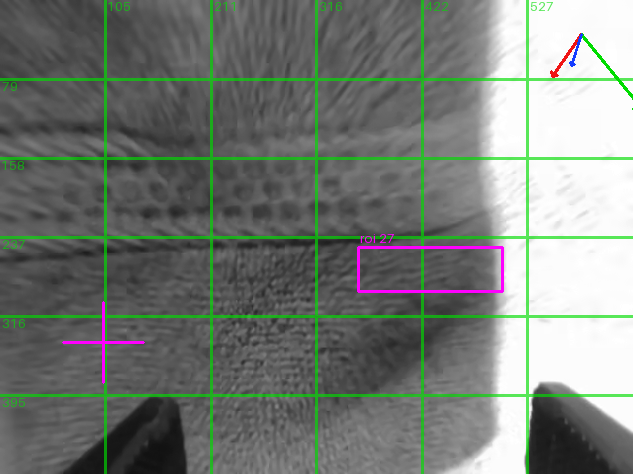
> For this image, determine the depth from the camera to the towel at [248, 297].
About 13.3 centimeters
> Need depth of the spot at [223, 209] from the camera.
About 12.4 centimeters
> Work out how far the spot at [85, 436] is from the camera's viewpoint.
About 14.4 centimeters
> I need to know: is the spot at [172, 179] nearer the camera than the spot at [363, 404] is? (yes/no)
Yes
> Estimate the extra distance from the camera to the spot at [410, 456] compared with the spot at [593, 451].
About 7.9 centimeters
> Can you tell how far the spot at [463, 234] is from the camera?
About 13.5 centimeters
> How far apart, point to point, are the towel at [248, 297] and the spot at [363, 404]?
About 4.1 centimeters
